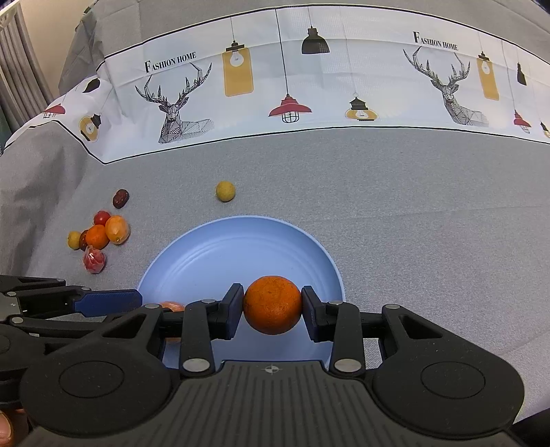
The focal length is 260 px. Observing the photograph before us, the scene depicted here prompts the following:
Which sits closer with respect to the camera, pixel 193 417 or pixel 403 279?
pixel 193 417

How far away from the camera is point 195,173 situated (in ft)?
1.29

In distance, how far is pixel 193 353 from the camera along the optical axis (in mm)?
63

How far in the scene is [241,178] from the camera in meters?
0.37

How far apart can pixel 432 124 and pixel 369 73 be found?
168 mm

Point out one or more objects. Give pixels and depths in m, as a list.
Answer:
- round orange [272, 305]: 0.128 m

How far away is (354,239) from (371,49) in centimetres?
43.9

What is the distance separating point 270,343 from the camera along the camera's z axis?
211 mm

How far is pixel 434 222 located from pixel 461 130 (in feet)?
0.98

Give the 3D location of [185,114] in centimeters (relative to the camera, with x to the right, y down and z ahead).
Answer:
(-19.0, -25.1, 49.9)

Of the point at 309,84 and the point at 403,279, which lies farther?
the point at 309,84

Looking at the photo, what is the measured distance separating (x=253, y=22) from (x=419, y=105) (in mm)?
395

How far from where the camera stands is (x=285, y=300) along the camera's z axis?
0.13 m

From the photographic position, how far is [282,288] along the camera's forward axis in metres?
0.14

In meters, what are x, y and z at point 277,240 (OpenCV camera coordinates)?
(0.005, 0.011, 0.270)

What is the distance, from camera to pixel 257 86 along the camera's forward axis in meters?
0.47

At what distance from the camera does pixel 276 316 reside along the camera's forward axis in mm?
125

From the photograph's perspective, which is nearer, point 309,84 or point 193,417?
point 193,417
